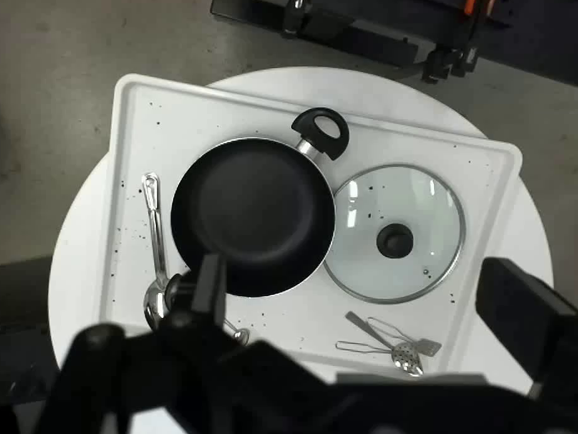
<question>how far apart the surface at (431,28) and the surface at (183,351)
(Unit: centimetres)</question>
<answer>59.2 centimetres.</answer>
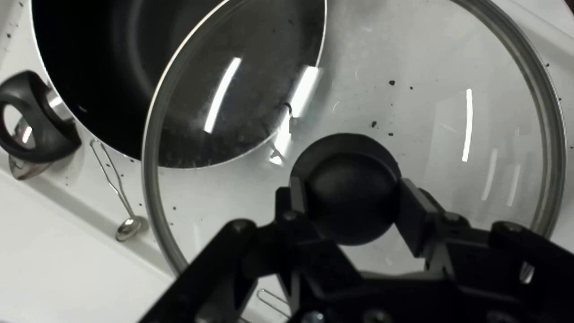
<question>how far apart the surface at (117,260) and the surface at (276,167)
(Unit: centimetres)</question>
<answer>25.5 centimetres.</answer>
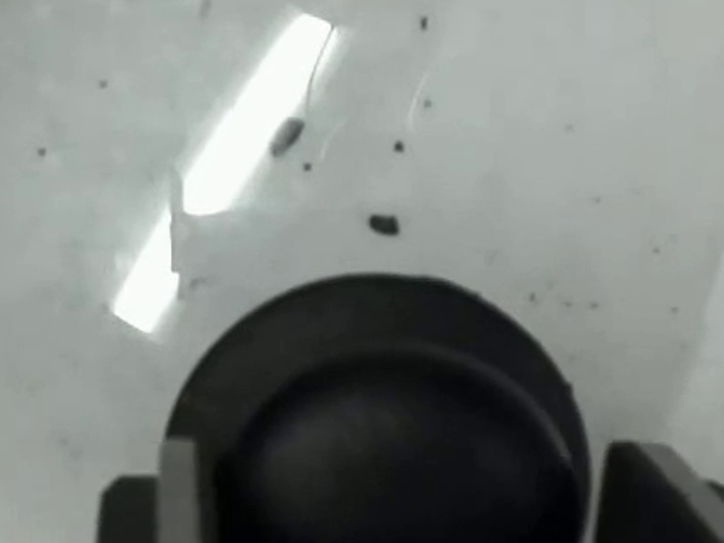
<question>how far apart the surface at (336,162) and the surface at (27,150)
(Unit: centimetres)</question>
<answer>5.1 centimetres.</answer>
